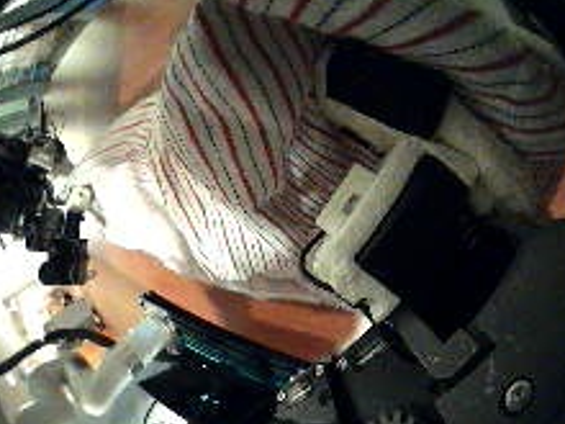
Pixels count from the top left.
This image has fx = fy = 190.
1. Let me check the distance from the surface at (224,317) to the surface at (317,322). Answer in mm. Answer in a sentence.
I'd say 135 millimeters.
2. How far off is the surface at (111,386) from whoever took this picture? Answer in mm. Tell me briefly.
Approximately 209 millimeters.
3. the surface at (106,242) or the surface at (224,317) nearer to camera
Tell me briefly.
The surface at (224,317).
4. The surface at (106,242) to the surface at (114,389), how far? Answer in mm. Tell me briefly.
Around 346 millimeters, point to point.
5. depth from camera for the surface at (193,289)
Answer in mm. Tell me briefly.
About 247 millimeters.
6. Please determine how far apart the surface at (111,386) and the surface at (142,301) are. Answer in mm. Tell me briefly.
About 247 millimeters.
